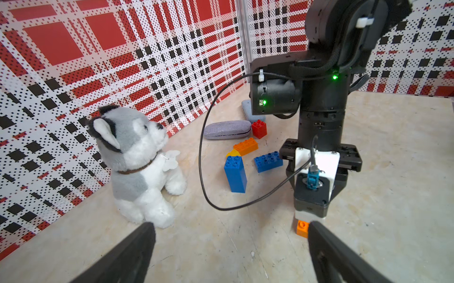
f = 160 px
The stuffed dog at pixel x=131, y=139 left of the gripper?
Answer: yes
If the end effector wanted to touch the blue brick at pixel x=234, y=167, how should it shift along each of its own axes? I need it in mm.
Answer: 10 millimeters right / 101 millimeters down / 196 millimeters forward
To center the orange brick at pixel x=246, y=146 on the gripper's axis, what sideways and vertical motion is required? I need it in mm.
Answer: 48 millimeters right / 127 millimeters down
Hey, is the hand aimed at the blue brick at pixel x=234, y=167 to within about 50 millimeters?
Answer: no
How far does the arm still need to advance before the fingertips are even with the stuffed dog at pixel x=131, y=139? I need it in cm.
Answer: ~17.6 centimeters
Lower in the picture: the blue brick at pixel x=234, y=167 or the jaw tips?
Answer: the jaw tips
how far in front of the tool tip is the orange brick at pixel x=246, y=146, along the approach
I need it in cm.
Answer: ~32.2 centimeters
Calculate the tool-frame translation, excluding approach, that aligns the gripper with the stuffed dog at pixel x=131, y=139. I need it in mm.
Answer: 164 millimeters left / 31 millimeters down
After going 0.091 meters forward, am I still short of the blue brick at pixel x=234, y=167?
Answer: yes
